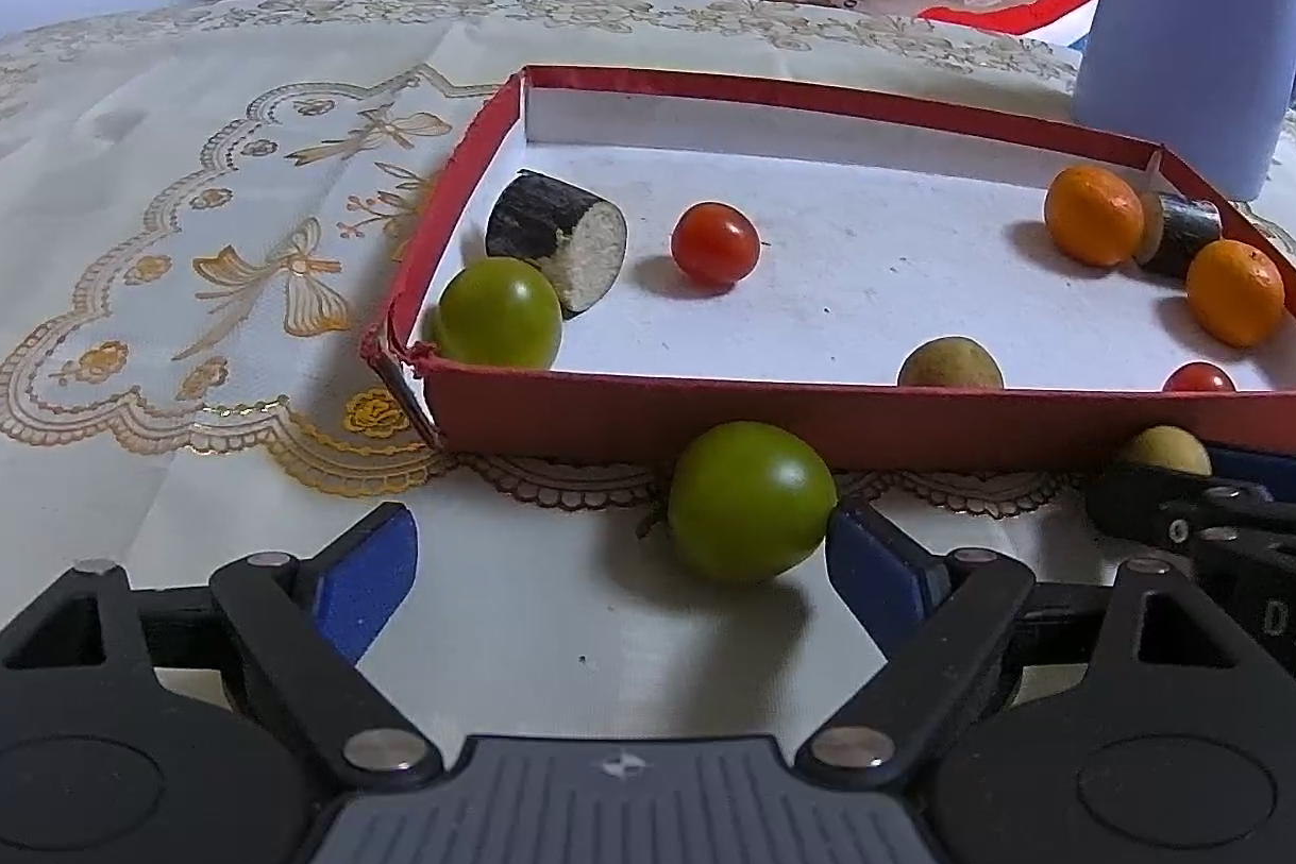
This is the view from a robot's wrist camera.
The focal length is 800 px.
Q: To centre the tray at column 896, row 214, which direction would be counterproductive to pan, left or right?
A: left
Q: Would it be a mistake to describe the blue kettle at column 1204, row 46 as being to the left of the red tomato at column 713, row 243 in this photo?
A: yes
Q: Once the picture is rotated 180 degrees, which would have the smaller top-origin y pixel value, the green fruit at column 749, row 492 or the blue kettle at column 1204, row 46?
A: the green fruit
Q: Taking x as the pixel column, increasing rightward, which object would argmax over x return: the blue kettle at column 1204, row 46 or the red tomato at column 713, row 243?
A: the blue kettle
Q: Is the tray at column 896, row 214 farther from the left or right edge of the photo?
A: left
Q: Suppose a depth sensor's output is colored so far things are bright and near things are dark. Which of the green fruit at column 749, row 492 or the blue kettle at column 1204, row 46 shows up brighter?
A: the blue kettle
